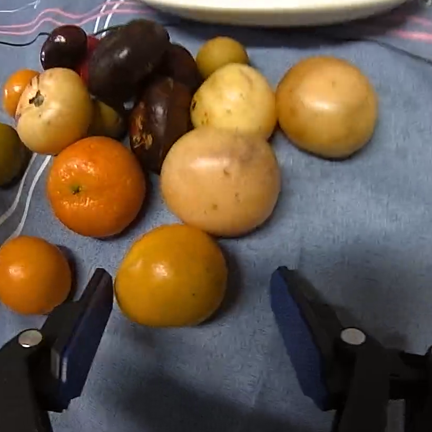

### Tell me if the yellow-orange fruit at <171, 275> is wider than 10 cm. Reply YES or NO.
NO

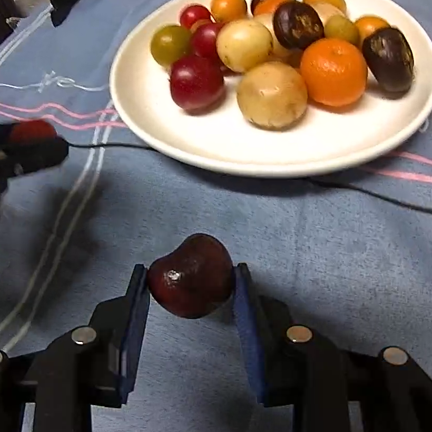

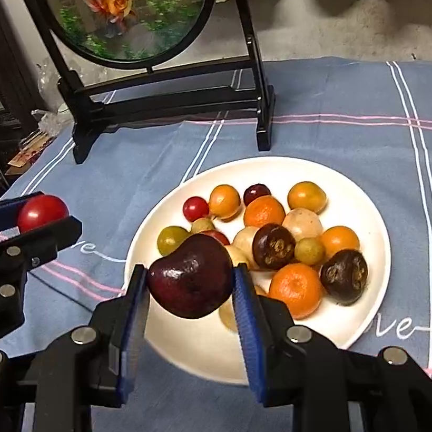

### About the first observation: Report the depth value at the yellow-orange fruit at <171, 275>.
approx. 10 cm

